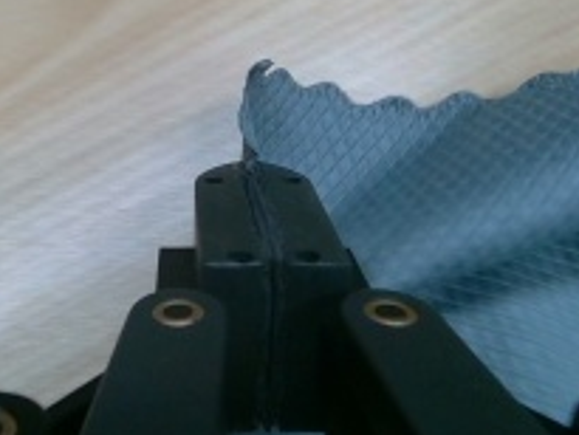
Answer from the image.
Q1. Please report the distance between the lens and point (x=12, y=351). [inches]
A1. 4.0

Q2. how far away is the cloth at (x=577, y=182) from the camera in this shot
[inches]
A2. 4.4

Q3. How far from the camera would you say point (x=83, y=12) is? [inches]
A3. 5.1

Q4. Could you estimate how far point (x=190, y=185) is from the camera? [inches]
A4. 4.7

Q5. How far does point (x=190, y=185) sit from the cloth at (x=577, y=182)? [inches]
A5. 2.7

Q6. Depth estimate for point (x=105, y=235), please. [inches]
A6. 4.5

Q7. Is point (x=63, y=46) less than 7 in from the camera?
A7. Yes.

Q8. What's the camera depth reading for point (x=478, y=49)? [inches]
A8. 5.7

